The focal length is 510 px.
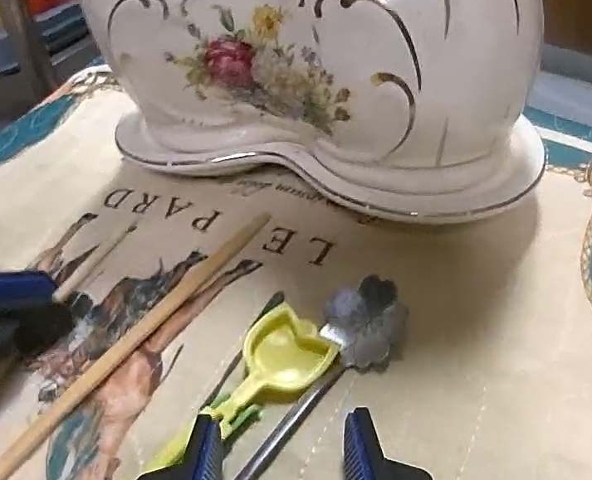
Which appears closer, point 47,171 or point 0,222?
point 0,222

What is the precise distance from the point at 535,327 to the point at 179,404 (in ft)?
0.37

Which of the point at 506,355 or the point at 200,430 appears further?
the point at 506,355

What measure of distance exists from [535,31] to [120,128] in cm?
18.0

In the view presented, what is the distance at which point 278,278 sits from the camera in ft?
0.57

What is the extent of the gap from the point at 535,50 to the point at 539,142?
54 millimetres

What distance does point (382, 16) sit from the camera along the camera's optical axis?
12.3 centimetres

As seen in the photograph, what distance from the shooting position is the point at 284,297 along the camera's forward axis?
0.17 meters

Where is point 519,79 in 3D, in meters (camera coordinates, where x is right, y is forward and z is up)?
(0.067, 0.139, 0.050)

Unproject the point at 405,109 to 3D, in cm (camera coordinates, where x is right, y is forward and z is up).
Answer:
(3.0, 13.8, 3.7)

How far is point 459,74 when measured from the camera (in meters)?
0.13

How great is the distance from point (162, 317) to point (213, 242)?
0.127ft

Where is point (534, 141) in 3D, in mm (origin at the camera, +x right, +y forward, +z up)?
(92, 182, 41)

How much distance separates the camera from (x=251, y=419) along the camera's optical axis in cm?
13.4

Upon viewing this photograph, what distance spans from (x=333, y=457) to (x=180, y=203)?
0.420ft

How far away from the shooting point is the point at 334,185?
175 mm

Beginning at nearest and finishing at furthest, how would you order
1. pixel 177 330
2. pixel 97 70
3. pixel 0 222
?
pixel 177 330 < pixel 0 222 < pixel 97 70

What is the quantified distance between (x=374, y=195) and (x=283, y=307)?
47 mm

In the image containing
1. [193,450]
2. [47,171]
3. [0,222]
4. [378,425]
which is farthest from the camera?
[47,171]

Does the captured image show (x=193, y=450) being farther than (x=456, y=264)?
No

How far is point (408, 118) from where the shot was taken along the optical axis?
0.461 ft

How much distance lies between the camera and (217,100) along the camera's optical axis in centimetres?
18.1

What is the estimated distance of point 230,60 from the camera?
164mm
